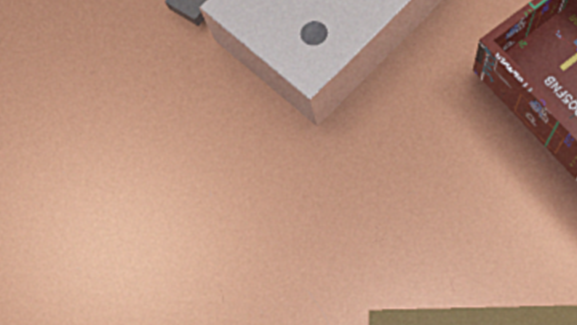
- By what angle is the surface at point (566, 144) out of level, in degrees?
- approx. 90 deg
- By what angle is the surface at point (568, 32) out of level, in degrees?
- approx. 0 deg
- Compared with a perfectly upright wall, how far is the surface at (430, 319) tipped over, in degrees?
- approx. 90 deg
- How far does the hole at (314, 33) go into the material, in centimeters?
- approx. 1.5 cm
